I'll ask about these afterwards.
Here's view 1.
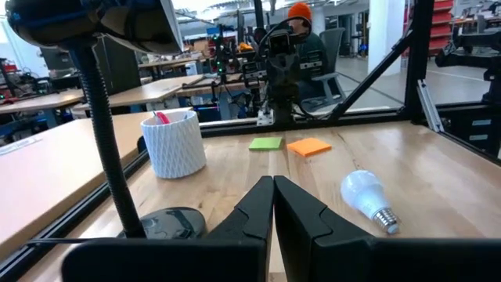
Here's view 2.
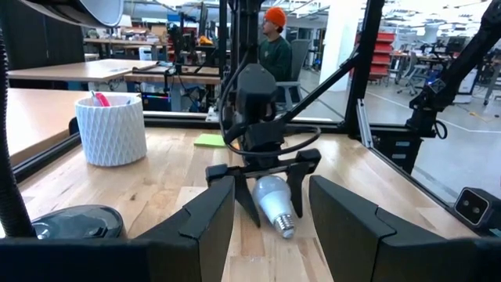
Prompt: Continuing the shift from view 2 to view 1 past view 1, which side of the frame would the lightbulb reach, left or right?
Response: right

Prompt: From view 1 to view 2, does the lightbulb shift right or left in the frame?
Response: left

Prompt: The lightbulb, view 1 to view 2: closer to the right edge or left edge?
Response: left edge

